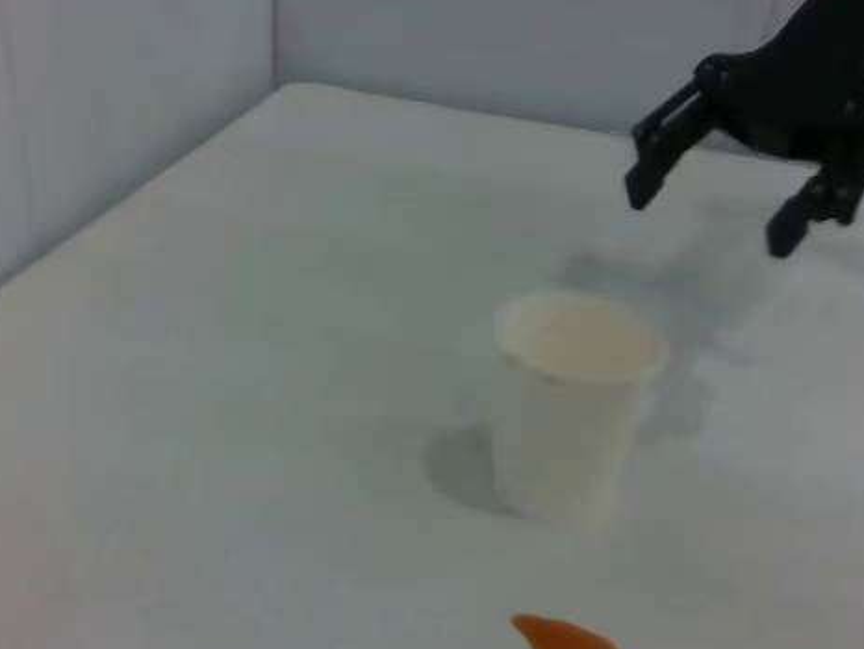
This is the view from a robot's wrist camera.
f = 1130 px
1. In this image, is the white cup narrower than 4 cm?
No
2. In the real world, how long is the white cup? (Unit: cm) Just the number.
9.8
